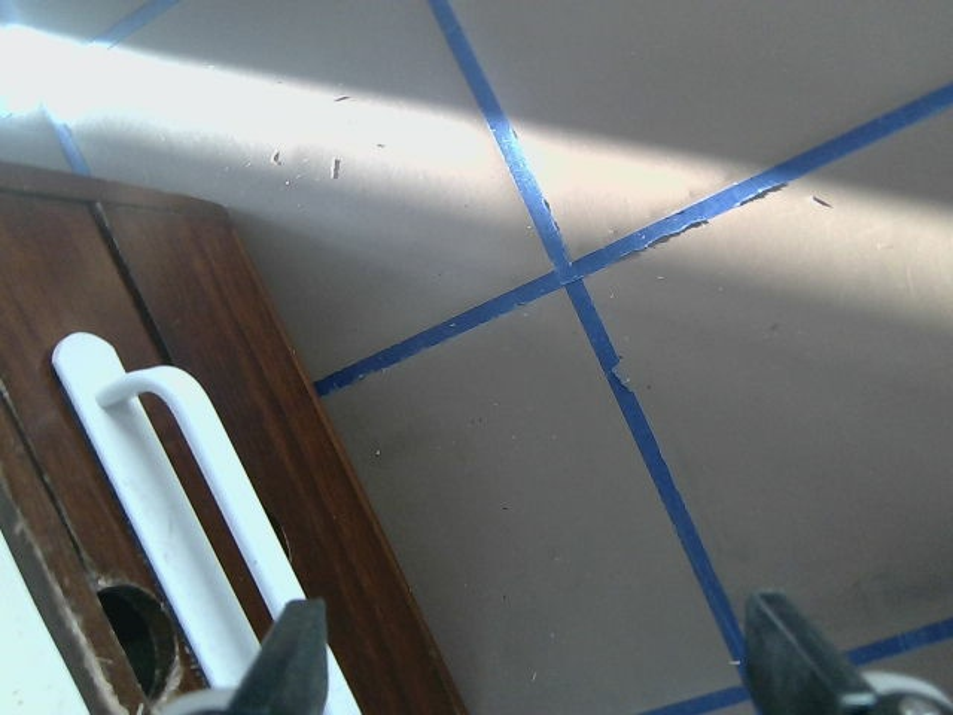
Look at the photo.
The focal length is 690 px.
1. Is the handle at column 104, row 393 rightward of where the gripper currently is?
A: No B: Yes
A
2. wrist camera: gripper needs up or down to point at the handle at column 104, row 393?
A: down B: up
B
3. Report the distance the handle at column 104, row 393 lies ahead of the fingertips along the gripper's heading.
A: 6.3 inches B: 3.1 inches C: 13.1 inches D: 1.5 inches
B
